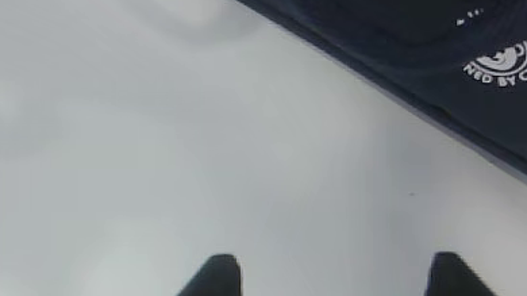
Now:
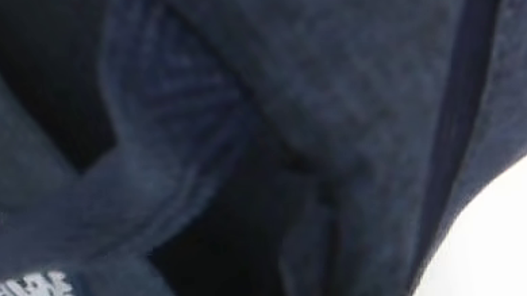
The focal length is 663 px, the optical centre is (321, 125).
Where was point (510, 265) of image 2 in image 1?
out of view
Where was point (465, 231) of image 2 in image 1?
out of view
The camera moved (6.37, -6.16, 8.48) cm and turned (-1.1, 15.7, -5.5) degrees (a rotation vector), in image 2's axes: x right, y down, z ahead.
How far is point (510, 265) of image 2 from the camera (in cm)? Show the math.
Match in image 1: out of view, so can't triangulate
Depth ≈ 31.0 cm
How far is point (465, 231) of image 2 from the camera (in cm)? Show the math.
Match in image 1: out of view, so can't triangulate
Depth ≈ 30.8 cm
